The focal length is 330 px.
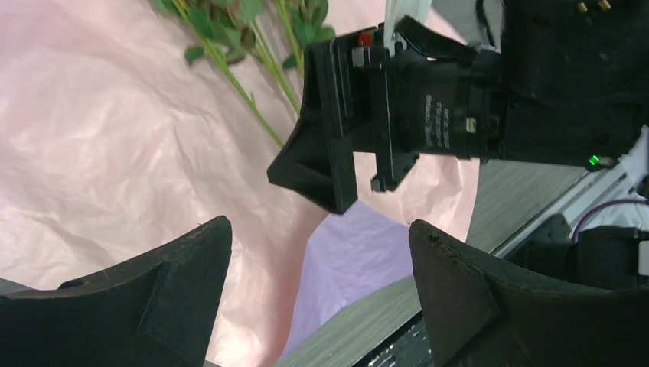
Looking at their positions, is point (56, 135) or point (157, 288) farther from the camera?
point (56, 135)

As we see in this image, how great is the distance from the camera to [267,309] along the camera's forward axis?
12.79 inches

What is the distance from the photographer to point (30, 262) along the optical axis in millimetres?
263

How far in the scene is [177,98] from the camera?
0.325m

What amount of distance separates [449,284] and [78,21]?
0.379 meters

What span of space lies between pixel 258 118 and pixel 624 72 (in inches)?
11.68

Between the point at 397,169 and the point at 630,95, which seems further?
the point at 397,169

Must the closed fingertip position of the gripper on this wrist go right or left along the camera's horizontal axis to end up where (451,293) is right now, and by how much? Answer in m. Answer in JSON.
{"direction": "right", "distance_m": 0.040}

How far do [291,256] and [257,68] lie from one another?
0.208m

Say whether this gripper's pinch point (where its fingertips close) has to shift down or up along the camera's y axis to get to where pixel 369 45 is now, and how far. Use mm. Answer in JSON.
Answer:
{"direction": "up", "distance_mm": 94}

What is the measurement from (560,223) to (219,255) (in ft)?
1.795

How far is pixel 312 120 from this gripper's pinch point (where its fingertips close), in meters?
0.074

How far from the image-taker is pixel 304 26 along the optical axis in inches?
14.50

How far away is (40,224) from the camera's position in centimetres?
27.1

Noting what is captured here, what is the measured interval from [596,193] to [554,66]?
57.8 centimetres

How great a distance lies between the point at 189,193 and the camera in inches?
12.41

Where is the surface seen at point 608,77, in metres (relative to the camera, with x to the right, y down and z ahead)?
(0.102, -0.039, 0.118)

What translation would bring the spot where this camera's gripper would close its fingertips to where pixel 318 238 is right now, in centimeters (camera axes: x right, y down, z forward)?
(-0.3, 3.5, 18.3)

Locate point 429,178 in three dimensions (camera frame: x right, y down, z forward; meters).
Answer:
(0.134, -0.009, 0.420)

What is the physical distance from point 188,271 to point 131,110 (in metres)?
0.265

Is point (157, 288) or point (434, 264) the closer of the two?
point (157, 288)

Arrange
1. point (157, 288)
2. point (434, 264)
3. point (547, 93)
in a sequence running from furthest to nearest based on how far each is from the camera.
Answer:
point (547, 93) → point (434, 264) → point (157, 288)

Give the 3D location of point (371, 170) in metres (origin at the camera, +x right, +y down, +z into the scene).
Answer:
(0.057, -0.018, 0.398)

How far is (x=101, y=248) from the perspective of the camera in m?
0.285

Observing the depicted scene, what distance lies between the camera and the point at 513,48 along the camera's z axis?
0.434 feet

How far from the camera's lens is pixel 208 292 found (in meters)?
0.119

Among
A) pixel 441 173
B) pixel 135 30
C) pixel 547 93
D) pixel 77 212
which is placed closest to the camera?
pixel 547 93
